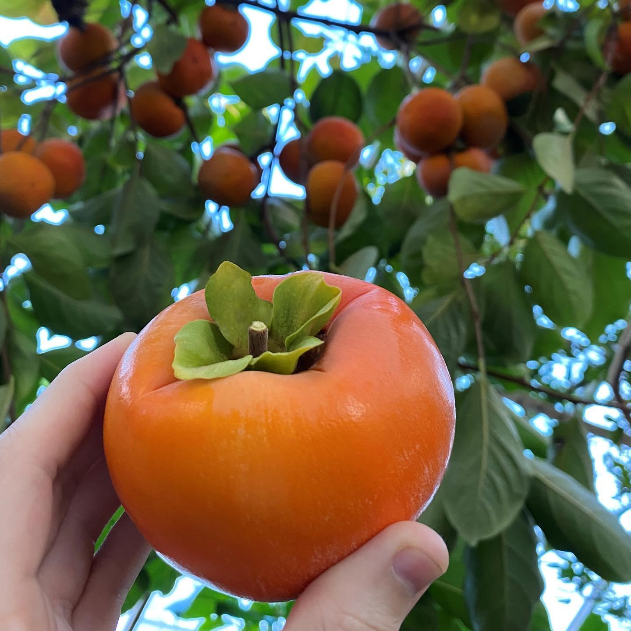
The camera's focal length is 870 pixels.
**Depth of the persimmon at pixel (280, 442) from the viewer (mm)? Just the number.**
199

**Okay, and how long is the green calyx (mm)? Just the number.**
46

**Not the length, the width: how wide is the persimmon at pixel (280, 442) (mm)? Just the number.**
83

